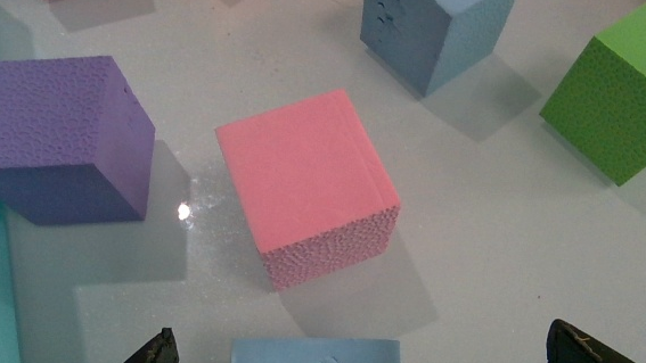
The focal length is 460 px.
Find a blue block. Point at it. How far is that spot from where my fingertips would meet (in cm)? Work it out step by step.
Where the fingertips would meet: pixel (348, 325), depth ≈ 10.2 cm
Blue block: pixel (439, 6), depth ≈ 21.9 cm
Forward = object depth - fingertip depth = 21.9 - 10.2 = 11.7 cm
Right of the fingertips ≈ 5.5 cm
Down from the fingertips ≈ -13.0 cm
Distance = √(forward² + right² + down²) = √(11.7² + 5.5² + (-13.0)²) = 18.3 cm
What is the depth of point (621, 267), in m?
0.227
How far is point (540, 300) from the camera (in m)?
0.221
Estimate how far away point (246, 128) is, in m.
0.189
